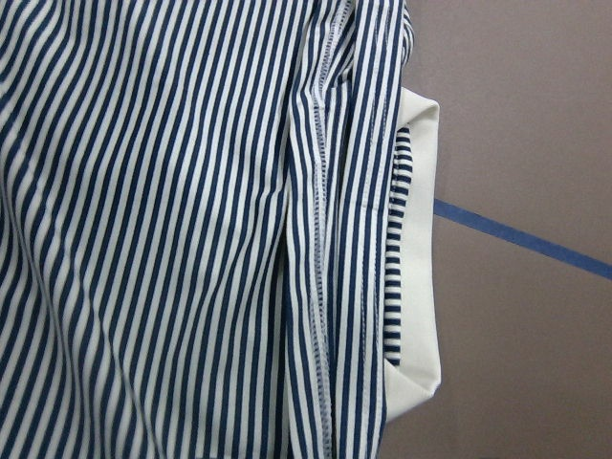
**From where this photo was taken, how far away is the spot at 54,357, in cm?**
19 cm

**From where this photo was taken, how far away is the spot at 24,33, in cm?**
22 cm

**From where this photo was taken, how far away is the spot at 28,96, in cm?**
21 cm

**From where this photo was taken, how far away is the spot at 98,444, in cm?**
18 cm

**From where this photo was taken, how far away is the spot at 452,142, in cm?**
28 cm

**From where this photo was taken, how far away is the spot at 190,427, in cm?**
19 cm

